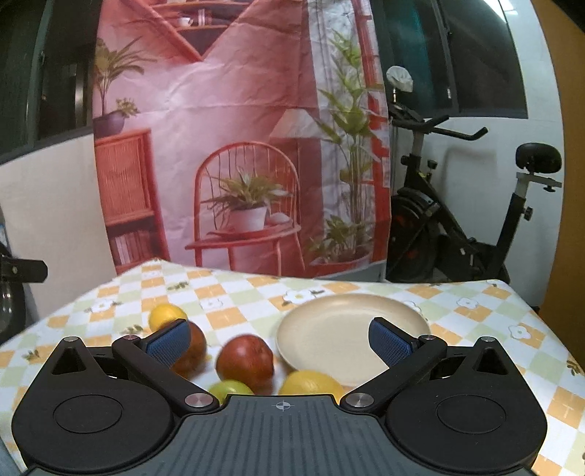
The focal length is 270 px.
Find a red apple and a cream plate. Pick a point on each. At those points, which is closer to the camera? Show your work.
Red apple: at (245, 361), depth ≈ 25.2 cm
Cream plate: at (340, 330), depth ≈ 36.1 cm
Comparison: 25.2 < 36.1
Closer: red apple
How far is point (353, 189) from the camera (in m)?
1.17
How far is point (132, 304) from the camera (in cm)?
47.2
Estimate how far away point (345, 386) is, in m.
0.25
